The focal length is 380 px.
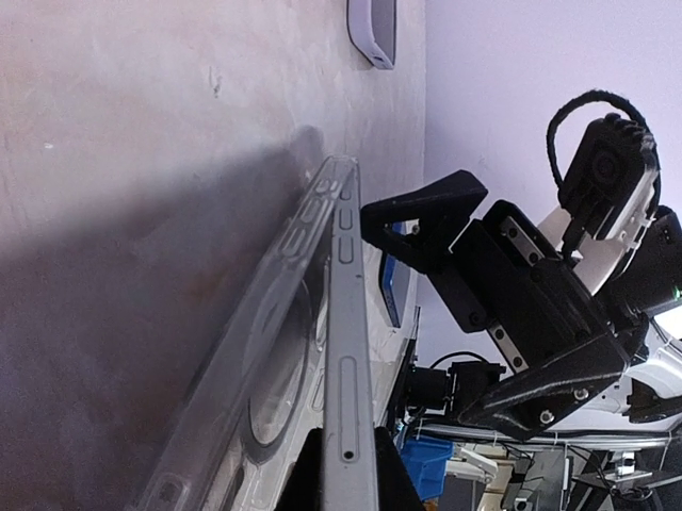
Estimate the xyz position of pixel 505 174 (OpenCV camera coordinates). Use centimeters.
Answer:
(29.4, -14.8, 62.5)

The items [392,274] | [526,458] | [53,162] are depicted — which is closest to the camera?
[53,162]

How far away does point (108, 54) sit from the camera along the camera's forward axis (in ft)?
0.161

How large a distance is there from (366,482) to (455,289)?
162mm

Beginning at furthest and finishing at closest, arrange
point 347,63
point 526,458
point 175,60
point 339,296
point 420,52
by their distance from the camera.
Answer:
point 526,458 > point 420,52 > point 347,63 > point 339,296 > point 175,60

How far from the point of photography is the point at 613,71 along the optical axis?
512 mm

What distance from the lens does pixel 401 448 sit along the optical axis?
708mm

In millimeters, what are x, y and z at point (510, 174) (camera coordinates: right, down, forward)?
(304, -148, 623)

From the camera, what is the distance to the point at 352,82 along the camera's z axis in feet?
0.596

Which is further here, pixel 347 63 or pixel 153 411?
pixel 347 63

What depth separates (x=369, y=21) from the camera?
16.2 centimetres

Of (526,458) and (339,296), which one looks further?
(526,458)

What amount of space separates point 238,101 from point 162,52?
0.030 m

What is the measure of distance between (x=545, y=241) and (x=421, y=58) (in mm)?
410

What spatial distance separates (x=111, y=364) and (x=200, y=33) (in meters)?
0.072

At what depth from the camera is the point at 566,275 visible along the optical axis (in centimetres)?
16.6

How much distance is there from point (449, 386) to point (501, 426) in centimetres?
38.1

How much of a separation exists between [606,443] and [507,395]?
86.6 cm

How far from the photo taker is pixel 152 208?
2.64 inches

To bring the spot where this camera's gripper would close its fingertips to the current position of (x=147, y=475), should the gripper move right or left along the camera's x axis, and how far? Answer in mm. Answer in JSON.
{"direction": "left", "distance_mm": 44}

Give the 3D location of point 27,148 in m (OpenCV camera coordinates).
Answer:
(-0.045, -0.015, 0.039)

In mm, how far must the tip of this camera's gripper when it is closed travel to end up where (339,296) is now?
40

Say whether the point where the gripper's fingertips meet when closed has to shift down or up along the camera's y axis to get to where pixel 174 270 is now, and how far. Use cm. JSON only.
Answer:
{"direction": "up", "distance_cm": 4.8}

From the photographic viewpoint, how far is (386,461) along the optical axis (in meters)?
0.074

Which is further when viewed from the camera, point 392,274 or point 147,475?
point 392,274

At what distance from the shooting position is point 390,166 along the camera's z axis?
30.1 centimetres

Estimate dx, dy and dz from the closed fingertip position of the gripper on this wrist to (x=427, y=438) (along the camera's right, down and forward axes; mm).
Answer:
(194, 366, 685)
